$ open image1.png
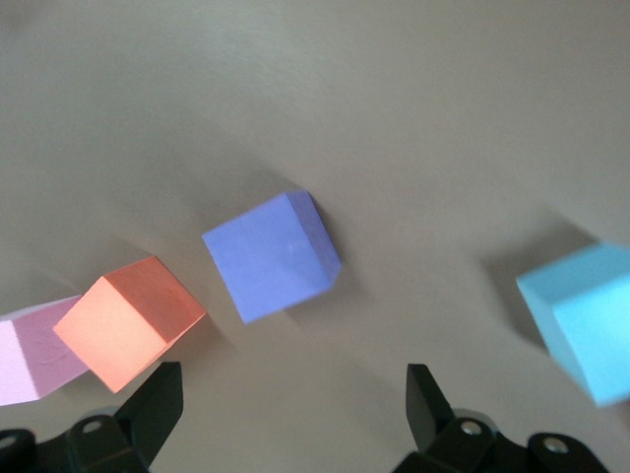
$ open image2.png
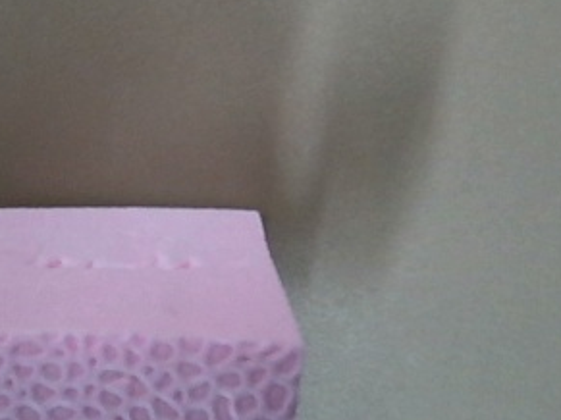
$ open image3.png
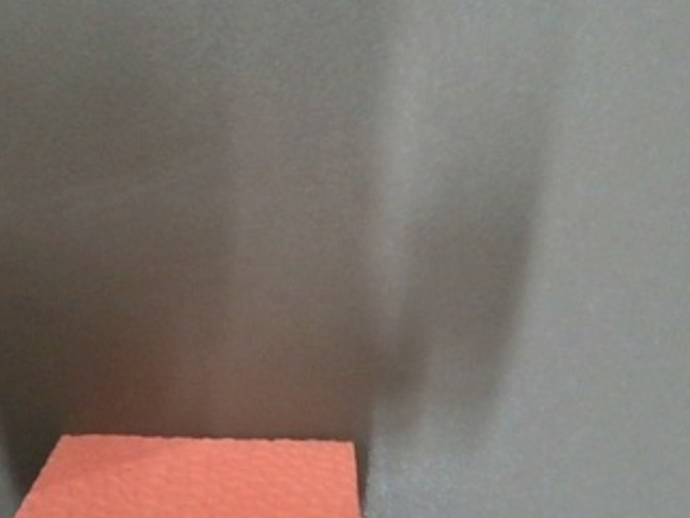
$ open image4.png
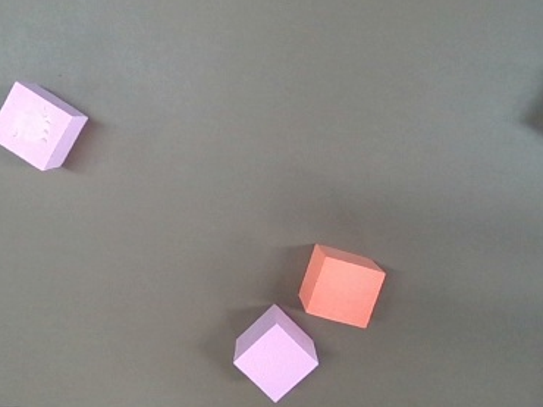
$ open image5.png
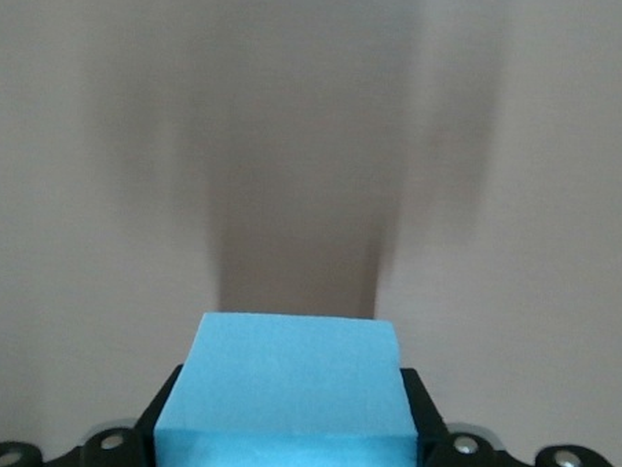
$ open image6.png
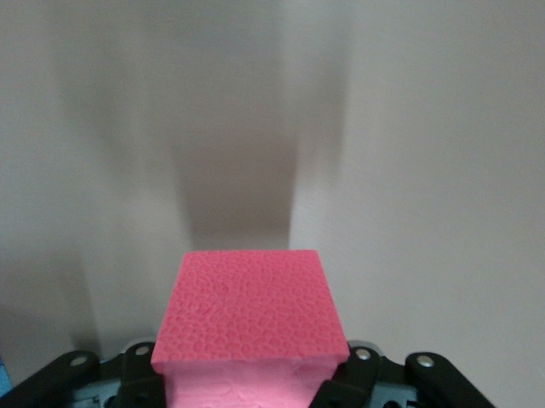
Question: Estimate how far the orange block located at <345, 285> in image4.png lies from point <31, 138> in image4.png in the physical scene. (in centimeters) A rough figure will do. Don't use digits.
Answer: Thirty-three centimetres.

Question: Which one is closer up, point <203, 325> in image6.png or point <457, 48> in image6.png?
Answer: Point <203, 325> in image6.png.

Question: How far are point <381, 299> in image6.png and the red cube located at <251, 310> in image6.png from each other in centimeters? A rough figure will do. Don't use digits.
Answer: Fifteen centimetres.

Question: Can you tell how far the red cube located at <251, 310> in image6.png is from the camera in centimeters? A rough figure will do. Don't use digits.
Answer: Twelve centimetres.

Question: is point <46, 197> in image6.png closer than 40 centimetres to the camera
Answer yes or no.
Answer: Yes.

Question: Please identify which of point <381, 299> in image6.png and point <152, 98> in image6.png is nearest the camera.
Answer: Point <152, 98> in image6.png.

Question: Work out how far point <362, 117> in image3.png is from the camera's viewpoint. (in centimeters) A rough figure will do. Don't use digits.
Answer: Fifteen centimetres.

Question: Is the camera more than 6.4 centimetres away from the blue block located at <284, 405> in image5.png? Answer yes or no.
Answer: Yes.

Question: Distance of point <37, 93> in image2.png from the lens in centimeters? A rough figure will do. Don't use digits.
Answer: Fifteen centimetres.

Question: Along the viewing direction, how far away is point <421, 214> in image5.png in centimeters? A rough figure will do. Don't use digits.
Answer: Twenty centimetres.

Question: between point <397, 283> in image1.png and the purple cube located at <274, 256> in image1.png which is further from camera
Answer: Point <397, 283> in image1.png.

